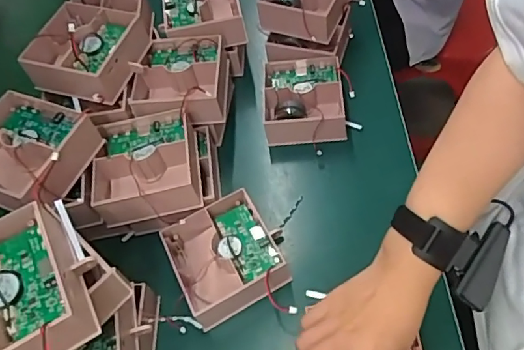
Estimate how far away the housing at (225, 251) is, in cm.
53.0
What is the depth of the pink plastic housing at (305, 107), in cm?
65.6
